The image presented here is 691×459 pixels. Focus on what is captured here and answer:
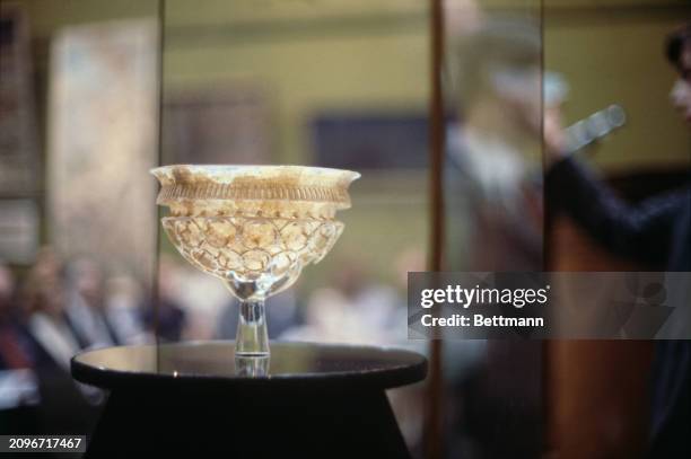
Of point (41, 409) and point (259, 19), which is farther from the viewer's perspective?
point (259, 19)

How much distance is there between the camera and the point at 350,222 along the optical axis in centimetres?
523

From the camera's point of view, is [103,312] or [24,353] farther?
[103,312]

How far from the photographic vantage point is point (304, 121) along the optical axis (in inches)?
210

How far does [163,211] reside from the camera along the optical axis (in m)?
1.80

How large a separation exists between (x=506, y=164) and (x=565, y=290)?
0.64m

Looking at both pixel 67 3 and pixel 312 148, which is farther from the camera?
pixel 312 148

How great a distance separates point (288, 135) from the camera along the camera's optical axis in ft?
17.7

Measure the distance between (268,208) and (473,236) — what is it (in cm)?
135

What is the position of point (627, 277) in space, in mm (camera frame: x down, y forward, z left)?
(104, 1917, -603)

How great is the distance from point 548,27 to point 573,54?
4.26 feet

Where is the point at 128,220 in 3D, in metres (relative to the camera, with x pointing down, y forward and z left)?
(-0.05, 4.90, 1.19)

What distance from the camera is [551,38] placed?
2.67m

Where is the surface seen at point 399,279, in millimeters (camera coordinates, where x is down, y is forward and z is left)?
(270, 4871, -292)

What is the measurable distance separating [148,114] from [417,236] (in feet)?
5.71

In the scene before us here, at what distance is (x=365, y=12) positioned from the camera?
5.14 m

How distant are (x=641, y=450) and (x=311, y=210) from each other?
1399 millimetres

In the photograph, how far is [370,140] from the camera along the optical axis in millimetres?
5262

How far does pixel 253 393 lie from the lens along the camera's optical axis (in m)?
1.17

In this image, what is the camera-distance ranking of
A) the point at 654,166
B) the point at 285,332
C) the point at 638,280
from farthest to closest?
the point at 285,332
the point at 654,166
the point at 638,280

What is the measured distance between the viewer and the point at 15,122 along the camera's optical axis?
5164mm

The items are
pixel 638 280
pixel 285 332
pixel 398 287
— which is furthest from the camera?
pixel 398 287

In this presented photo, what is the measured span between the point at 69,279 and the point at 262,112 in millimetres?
1549
